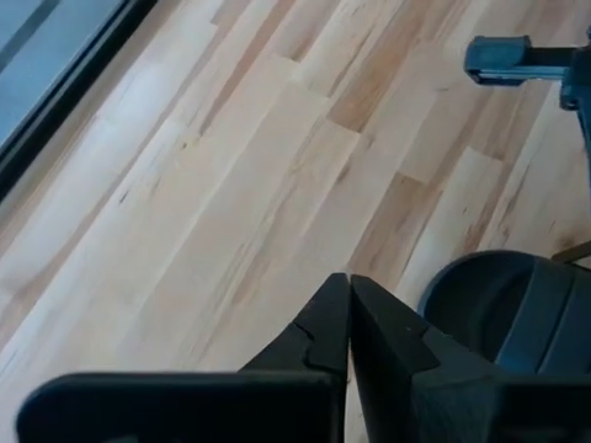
Operator: Let me know the depth of the surface at (504,96). Answer in centimeters. Return JSON.
Robot: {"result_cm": 35.6}
Operator: For this photo, is the surface at (403,43) or the surface at (42,63) closer to the camera? Return JSON.
Robot: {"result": "surface at (403,43)"}
Operator: Depth estimate for the surface at (265,158), please. Answer in centimeters. Return JSON.
Robot: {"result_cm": 37.1}
Operator: How much is the distance from the surface at (504,96) to the surface at (403,43) (centimeters)? Return JSON.
Robot: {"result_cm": 11.0}
Operator: Which would the camera see as farther away: the surface at (382,321) or the surface at (232,339)? Return JSON.
Robot: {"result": "surface at (232,339)"}
Operator: Depth estimate for the surface at (8,99), please. Answer in centimeters. Return JSON.
Robot: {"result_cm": 147.6}
Operator: Now find how far the surface at (42,63) is from the surface at (382,321). Answer in centimeters. Return JSON.
Robot: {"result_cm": 181.9}
Operator: What's the as-the-crow-flies distance from the surface at (232,339) to the surface at (265,158) (centimeters)? Return JSON.
Robot: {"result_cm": 16.2}
